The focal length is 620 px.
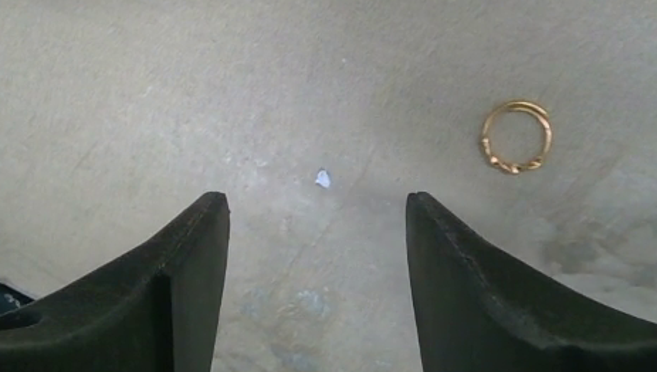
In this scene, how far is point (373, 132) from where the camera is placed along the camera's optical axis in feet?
0.652

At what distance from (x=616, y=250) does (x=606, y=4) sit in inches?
2.84

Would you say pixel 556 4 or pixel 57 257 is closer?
pixel 556 4

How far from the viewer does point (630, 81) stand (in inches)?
6.82

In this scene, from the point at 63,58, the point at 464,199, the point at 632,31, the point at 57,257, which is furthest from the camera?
the point at 57,257

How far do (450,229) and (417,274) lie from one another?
0.021 m

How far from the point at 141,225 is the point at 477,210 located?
0.124m

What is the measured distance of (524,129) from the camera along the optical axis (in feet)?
0.606

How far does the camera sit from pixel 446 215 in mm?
127

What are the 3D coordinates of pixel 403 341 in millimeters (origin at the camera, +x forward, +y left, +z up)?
(214, -25, -52)

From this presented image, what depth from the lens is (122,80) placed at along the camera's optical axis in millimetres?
222

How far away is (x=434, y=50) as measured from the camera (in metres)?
0.187

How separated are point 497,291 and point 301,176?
12.8 cm

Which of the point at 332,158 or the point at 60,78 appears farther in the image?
the point at 60,78

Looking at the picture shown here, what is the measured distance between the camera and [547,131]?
18.2cm

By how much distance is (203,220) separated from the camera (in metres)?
0.120

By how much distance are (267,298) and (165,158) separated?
0.206 ft

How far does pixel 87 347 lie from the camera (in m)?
0.063

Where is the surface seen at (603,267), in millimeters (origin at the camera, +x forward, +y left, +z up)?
(188, -83, -24)

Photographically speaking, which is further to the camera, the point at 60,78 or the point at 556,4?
the point at 60,78

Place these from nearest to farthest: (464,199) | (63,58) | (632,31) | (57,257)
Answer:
(632,31), (464,199), (63,58), (57,257)

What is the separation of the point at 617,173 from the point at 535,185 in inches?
0.91

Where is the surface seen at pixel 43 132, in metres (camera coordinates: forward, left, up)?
(0.238, 0.111, 0.021)
